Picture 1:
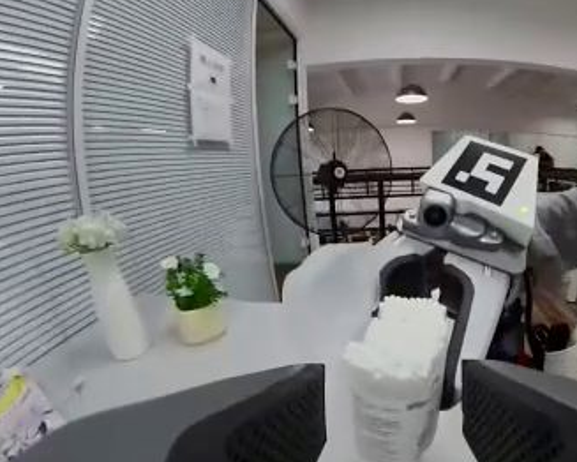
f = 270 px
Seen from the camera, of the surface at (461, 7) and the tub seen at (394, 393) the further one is the surface at (461, 7).
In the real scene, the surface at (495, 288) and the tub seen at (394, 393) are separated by 0.10 m, point to point.
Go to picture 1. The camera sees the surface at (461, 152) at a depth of 0.17 m.
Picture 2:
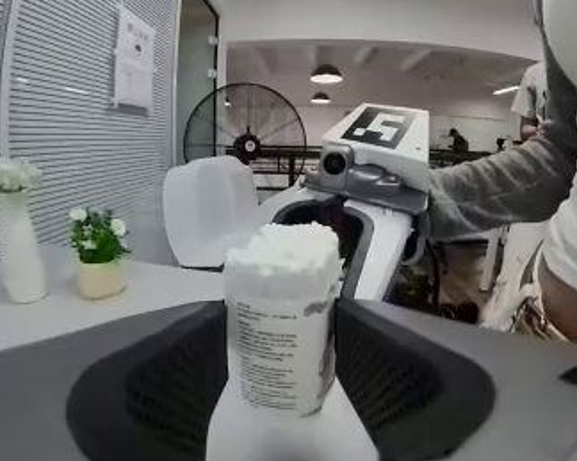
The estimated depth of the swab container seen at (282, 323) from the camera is 0.10 m.
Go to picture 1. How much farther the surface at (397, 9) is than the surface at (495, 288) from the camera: 1.91 m.
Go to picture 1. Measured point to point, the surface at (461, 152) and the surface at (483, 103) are 4.32 m apart.
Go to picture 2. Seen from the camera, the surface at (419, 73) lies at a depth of 3.40 m.
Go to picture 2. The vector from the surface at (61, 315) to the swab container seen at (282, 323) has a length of 0.58 m.
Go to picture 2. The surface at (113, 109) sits 1.02 m from the camera.
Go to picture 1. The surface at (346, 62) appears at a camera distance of 2.44 m.
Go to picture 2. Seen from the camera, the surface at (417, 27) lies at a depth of 2.08 m.
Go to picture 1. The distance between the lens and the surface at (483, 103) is 2.98 m.
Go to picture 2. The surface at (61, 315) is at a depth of 0.44 m.
